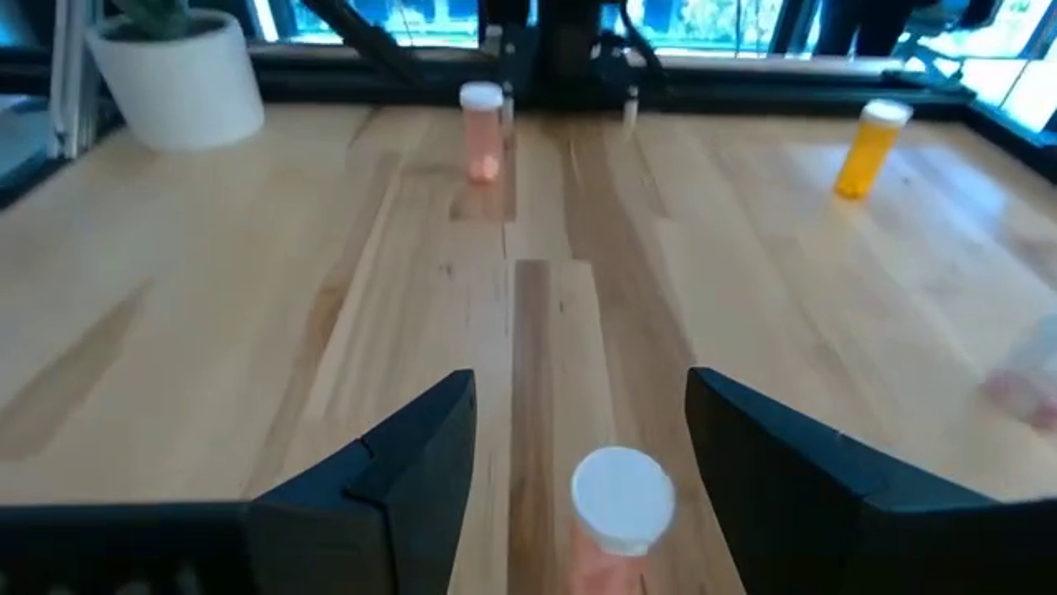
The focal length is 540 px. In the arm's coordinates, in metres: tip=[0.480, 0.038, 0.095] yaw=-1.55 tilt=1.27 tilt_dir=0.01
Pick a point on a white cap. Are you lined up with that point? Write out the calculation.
White cap: at (621, 485)
Going straight down, the gripper lands at: (576, 496)
Error right in the image: about 0.011 m
Error up in the image: about 0.003 m
Image right, in the arm's axes = (cos(yaw), sin(yaw)) = (cos(-1.55), sin(-1.55)) = (0.021, -1.000)
Image up, in the arm's axes = (-sin(yaw), cos(yaw)) = (1.000, 0.021)
Move = error right * image right + error up * image up = 0.011 * (0.021, -1.000) + 0.003 * (1.000, 0.021) = (0.003, -0.011) m
Target = tip + move = (0.480, 0.038) + (0.003, -0.011) = (0.483, 0.027) m
Length of the move = sqrt(0.003^2 + (-0.011)^2) = 0.011 m
Lined up (within 0.02 m)? 0.011 < 0.02, so yes
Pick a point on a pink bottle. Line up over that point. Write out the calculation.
Pink bottle: at (479, 93)
Going straight down, the gripper lands at: (576, 496)
Error right in the image: about -0.048 m
Error up in the image: about 0.275 m
Image right, in the arm's axes = (cos(yaw), sin(yaw)) = (cos(-1.55), sin(-1.55)) = (0.021, -1.000)
Image up, in the arm's axes = (-sin(yaw), cos(yaw)) = (1.000, 0.021)
Move = error right * image right + error up * image up = -0.048 * (0.021, -1.000) + 0.275 * (1.000, 0.021) = (0.274, 0.054) m
Target = tip + move = (0.480, 0.038) + (0.274, 0.054) = (0.754, 0.092) m
Length of the move = sqrt(0.274^2 + 0.054^2) = 0.279 m
Lined up to begin with (within 0.02 m)? 0.279 >= 0.02, so no
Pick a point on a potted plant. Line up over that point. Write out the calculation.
Potted plant: at (170, 55)
Going straight down, the gripper lands at: (576, 496)
Error right in the image: about -0.256 m
Error up in the image: about 0.301 m
Image right, in the arm's axes = (cos(yaw), sin(yaw)) = (cos(-1.55), sin(-1.55)) = (0.021, -1.000)
Image up, in the arm's axes = (-sin(yaw), cos(yaw)) = (1.000, 0.021)
Move = error right * image right + error up * image up = -0.256 * (0.021, -1.000) + 0.301 * (1.000, 0.021) = (0.296, 0.262) m
Target = tip + move = (0.480, 0.038) + (0.296, 0.262) = (0.776, 0.300) m
Length of the move = sqrt(0.296^2 + 0.262^2) = 0.395 m
Lined up to begin with (within 0.02 m)? 0.395 >= 0.02, so no
